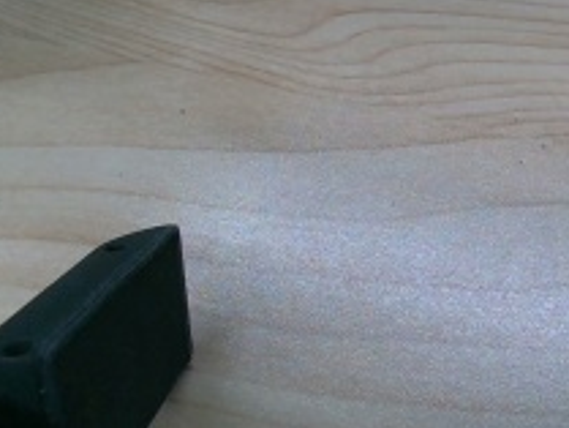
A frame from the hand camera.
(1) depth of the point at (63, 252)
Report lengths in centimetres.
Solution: Estimated at 12.1 centimetres.
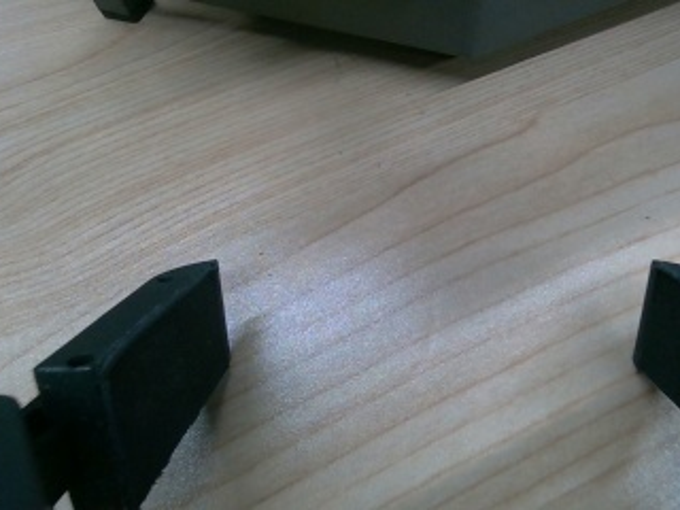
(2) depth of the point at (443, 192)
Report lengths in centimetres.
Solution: Estimated at 15.5 centimetres.
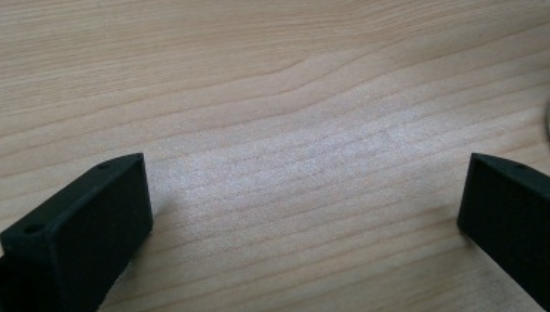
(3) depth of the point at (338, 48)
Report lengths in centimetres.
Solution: Estimated at 17.7 centimetres.
